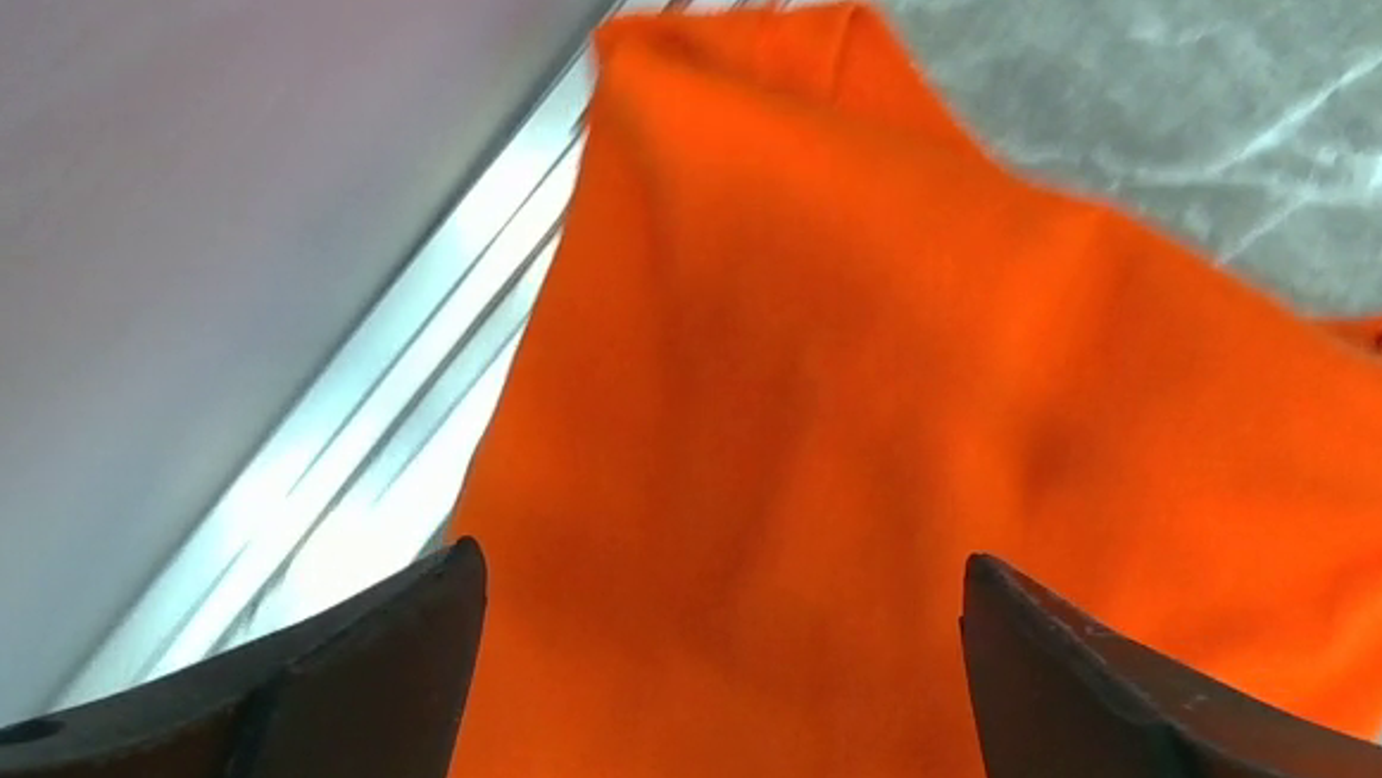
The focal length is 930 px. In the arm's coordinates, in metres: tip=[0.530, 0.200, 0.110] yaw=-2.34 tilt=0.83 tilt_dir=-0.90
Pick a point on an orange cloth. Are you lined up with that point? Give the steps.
Orange cloth: pixel (833, 358)
Where the gripper would land, going straight down: (691, 514)
Gap right in the picture ≈ 0.035 m
Gap up in the picture ≈ 0.038 m
Picture right, in the arm's axes = (cos(yaw), sin(yaw)) = (cos(-2.34), sin(-2.34)) = (-0.696, -0.718)
Picture up, in the arm's axes = (-sin(yaw), cos(yaw)) = (0.718, -0.696)
Move = gap right × picture right + gap up × picture up = 0.035 × (-0.696, -0.718) + 0.038 × (0.718, -0.696) = (0.003, -0.052) m
Goal = tip + move = (0.530, 0.200) + (0.003, -0.052) = (0.533, 0.148) m
Distance to move = √(0.003² + (-0.052)²) = 0.052 m
Lined up (within 0.02 m)? 0.052 ≥ 0.02, so no
